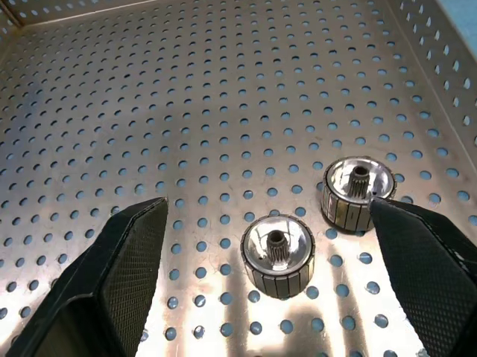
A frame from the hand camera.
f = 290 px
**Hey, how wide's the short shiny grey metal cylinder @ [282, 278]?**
36 mm

